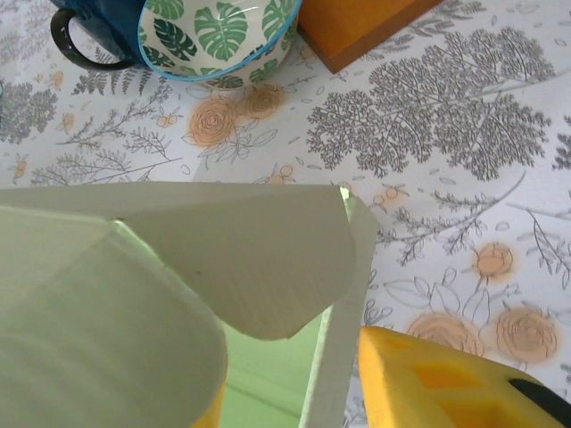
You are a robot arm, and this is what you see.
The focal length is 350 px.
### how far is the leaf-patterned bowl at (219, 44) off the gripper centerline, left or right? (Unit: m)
0.05 meters left to line up with the leaf-patterned bowl at (219, 44).

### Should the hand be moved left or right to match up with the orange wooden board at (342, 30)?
right

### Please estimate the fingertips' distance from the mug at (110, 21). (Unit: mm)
approx 274 millimeters

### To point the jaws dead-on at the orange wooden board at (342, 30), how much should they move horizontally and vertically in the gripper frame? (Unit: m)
The in-plane displacement from the gripper axis to the orange wooden board at (342, 30) amounts to 0.04 meters right and 0.09 meters up.

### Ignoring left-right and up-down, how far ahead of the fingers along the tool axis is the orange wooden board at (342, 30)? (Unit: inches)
8 inches or so.

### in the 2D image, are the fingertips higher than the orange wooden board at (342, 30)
No.

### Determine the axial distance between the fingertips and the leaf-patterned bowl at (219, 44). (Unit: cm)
24 centimeters ahead.

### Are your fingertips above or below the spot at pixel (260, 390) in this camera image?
The fingertips appear above the spot at pixel (260, 390) in the camera image.

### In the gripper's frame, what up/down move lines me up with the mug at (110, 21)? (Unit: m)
In the gripper's own frame, the vertical correction needed to align with the mug at (110, 21) is 0.09 meters up.

